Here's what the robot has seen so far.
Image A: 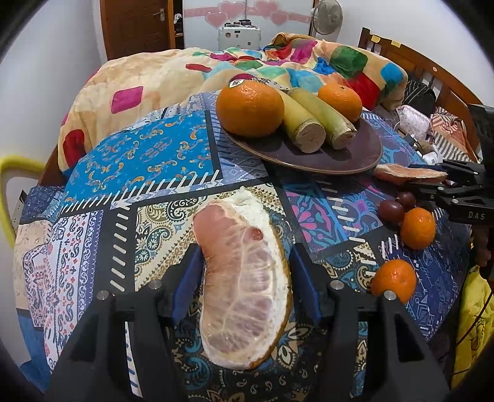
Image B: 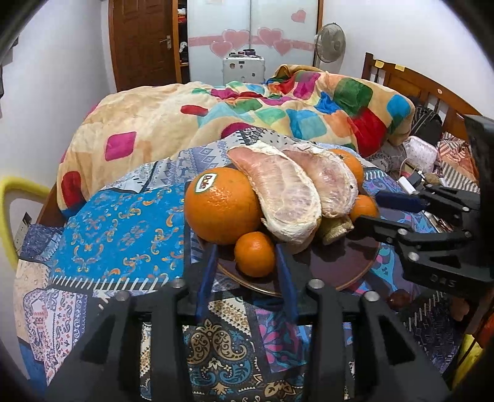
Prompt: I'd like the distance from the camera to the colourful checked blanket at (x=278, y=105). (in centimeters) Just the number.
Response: 55.3

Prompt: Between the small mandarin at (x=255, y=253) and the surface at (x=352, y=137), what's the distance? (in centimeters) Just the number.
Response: 51.5

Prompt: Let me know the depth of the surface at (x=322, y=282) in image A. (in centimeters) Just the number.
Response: 7.7

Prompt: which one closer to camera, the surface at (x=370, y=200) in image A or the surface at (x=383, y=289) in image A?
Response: surface at (x=383, y=289) in image A

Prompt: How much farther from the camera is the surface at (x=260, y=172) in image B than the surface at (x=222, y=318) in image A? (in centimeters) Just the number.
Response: 6.5

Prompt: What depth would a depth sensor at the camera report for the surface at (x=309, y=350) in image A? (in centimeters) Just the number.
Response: 8.1

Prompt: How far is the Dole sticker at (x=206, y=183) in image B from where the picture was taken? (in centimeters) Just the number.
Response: 13.7

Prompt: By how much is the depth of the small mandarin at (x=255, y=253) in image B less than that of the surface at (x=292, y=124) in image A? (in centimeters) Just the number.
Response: 4.7

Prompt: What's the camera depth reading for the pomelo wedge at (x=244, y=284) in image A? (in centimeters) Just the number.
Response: 9.3

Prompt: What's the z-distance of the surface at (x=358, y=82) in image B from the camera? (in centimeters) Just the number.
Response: 50.4

